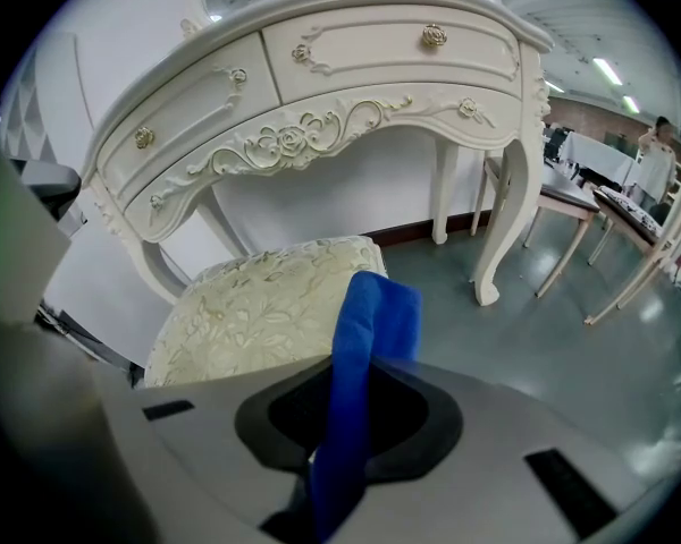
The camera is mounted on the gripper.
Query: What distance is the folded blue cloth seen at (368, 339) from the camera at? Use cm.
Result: About 10.1 cm
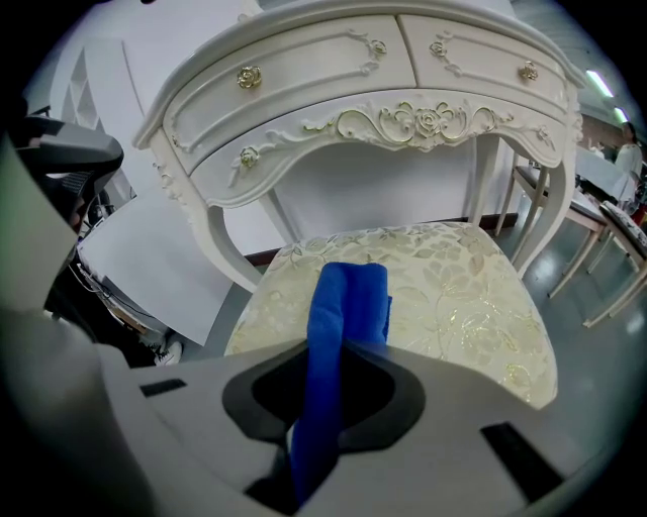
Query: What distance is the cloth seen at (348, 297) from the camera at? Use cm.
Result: About 11.4 cm
